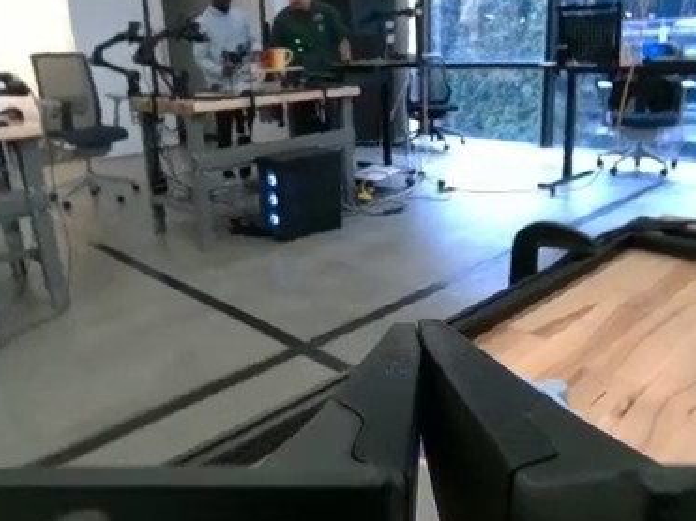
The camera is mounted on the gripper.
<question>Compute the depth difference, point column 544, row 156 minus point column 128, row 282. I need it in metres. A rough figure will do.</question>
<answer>2.2</answer>
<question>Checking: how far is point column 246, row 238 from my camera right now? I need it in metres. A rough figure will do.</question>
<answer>3.6</answer>
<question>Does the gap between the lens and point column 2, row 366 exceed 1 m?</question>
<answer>yes</answer>
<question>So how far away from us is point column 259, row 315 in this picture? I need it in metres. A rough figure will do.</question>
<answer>2.6</answer>
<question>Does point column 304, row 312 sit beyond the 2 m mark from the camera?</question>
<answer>yes</answer>
